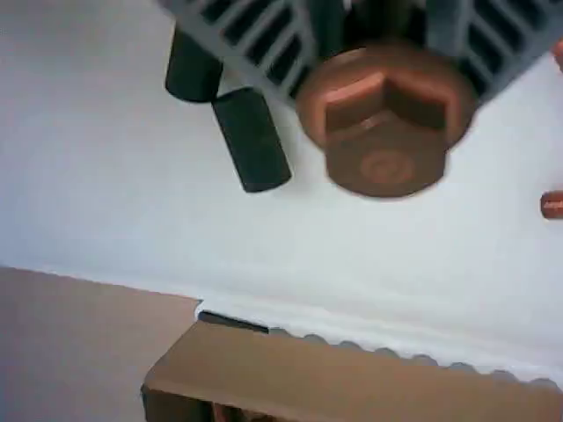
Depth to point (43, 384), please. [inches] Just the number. 8.1
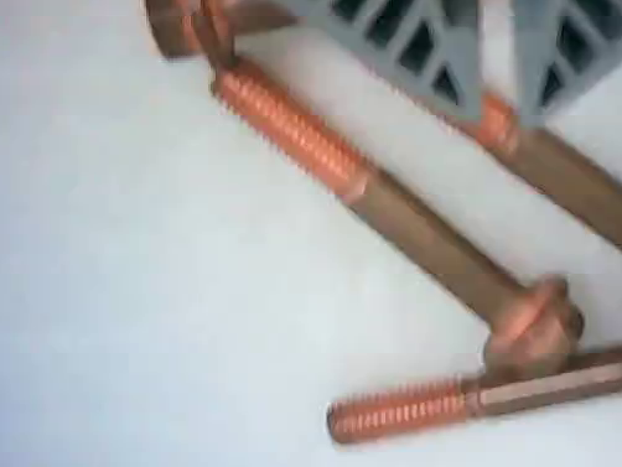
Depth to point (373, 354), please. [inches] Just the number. 7.8
